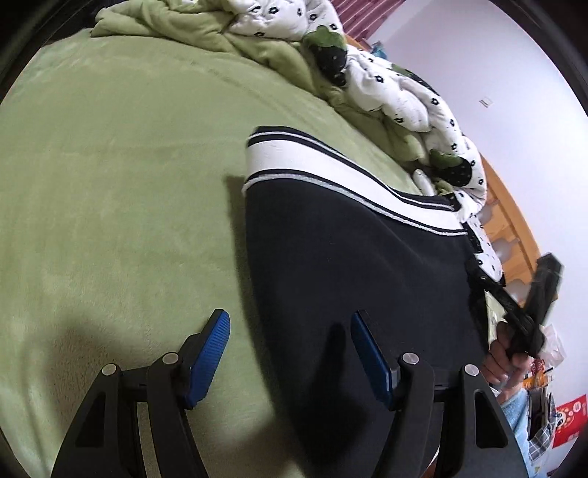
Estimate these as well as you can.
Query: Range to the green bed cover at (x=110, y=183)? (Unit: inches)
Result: 4 in.
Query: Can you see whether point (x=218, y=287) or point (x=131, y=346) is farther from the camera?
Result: Point (x=218, y=287).
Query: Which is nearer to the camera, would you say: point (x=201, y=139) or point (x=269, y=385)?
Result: Point (x=269, y=385).
